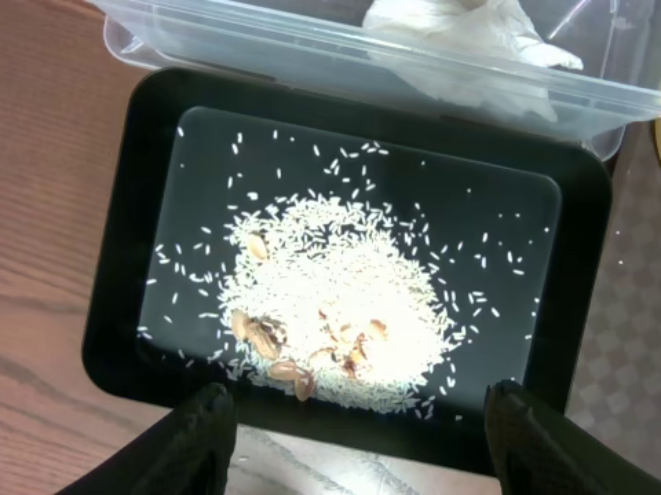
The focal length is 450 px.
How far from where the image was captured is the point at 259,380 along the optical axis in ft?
0.94

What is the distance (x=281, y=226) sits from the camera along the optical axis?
0.935 ft

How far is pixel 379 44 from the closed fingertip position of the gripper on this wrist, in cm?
14.6

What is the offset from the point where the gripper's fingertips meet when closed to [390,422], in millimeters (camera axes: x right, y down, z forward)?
(33, 76, 183)

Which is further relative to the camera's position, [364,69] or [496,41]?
[496,41]

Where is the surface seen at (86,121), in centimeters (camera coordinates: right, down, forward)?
(-16.0, -8.3, 30.0)

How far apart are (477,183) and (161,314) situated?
21.7 centimetres

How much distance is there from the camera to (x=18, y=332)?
305mm

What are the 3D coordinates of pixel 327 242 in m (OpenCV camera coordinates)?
(-0.002, -0.003, 0.282)

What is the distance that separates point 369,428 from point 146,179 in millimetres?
205

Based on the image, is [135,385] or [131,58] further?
[131,58]

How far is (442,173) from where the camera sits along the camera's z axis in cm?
27.7

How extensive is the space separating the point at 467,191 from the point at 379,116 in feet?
0.24

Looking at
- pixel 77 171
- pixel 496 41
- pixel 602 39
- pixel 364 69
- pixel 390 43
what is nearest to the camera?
pixel 390 43

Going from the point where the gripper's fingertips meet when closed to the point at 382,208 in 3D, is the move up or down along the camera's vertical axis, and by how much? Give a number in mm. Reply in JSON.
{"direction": "up", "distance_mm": 58}

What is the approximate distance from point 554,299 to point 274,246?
0.18 meters

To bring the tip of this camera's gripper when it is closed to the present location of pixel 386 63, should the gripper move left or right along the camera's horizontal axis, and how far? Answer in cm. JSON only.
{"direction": "right", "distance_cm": 2.1}

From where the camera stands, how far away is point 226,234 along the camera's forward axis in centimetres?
28.8

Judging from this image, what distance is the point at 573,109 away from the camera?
20.7cm

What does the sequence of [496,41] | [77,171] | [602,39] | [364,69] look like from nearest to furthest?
[364,69], [496,41], [602,39], [77,171]

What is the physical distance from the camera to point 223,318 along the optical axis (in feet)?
0.95

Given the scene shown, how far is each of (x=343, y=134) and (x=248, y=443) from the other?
209 millimetres

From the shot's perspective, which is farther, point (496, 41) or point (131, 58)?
point (131, 58)

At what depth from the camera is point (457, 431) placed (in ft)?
0.91

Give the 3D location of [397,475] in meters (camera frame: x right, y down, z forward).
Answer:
(0.043, 0.147, 0.285)

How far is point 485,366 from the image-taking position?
27.7 centimetres

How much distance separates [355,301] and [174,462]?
214 mm
